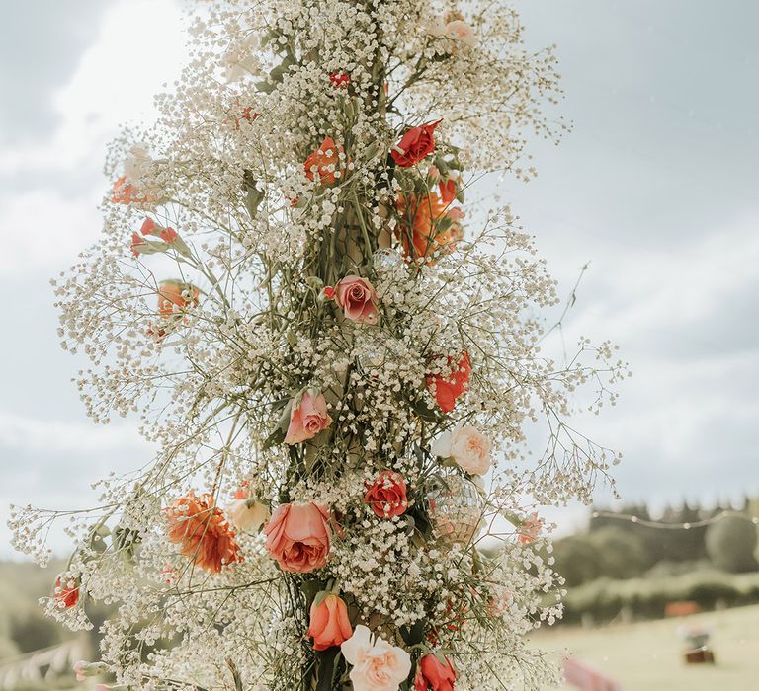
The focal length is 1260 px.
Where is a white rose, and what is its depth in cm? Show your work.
Pixel: (470, 450)
Edges: (459, 427), (483, 474)
Size in the image = sqrt((483 - 459)^2 + (474 - 427)^2) = 53 px
True size: about 5.3 cm
Distance = focal length * true size / size in the image = 1260 * 5.3 / 53 = 126.0 cm
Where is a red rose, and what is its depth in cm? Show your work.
Pixel: (451, 383)
Edges: (438, 405), (468, 354)
Size in the image = sqrt((468 - 438)^2 + (405 - 354)^2) = 59 px
True size: about 5.9 cm
Distance = focal length * true size / size in the image = 1260 * 5.9 / 59 = 126.0 cm
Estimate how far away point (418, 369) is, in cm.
125.9
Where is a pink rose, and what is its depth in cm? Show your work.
Pixel: (298, 537)
Edges: (293, 503), (303, 573)
Size in the image = sqrt((303 - 293)^2 + (573 - 503)^2) = 71 px
True size: about 6.8 cm
Distance = focal length * true size / size in the image = 1260 * 6.8 / 71 = 120.7 cm
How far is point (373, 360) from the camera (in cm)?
124.7
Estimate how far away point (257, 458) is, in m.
1.339
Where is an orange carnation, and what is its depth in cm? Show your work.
Pixel: (202, 532)
Edges: (176, 500), (227, 563)
Size in the image = sqrt((227 - 176)^2 + (563 - 500)^2) = 81 px
True size: about 8.4 cm
Distance = focal length * true size / size in the image = 1260 * 8.4 / 81 = 130.7 cm
